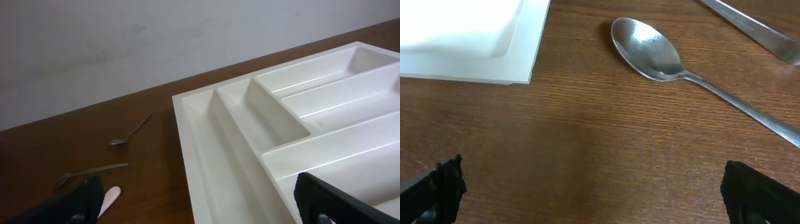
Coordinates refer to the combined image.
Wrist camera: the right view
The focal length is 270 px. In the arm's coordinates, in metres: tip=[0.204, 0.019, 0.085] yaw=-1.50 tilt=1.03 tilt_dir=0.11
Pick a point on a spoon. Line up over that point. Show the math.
Spoon: pixel (660, 57)
Where the gripper would land: (600, 210)
Offset right in the image ~ 0.051 m
Offset up in the image ~ 0.110 m
Image right, in the arm's axes = (cos(yaw), sin(yaw)) = (cos(-1.50), sin(-1.50)) = (0.071, -0.997)
Image up, in the arm's axes = (-sin(yaw), cos(yaw)) = (0.997, 0.071)
Move = offset right * image right + offset up * image up = 0.051 * (0.071, -0.997) + 0.110 * (0.997, 0.071) = (0.113, -0.043) m
New position = tip + move = (0.204, 0.019) + (0.113, -0.043) = (0.317, -0.024) m
Distance to move = sqrt(0.113**2 + (-0.043)**2) = 0.121 m
Lined up before moving (within 0.02 m)? 0.121 >= 0.02, so no
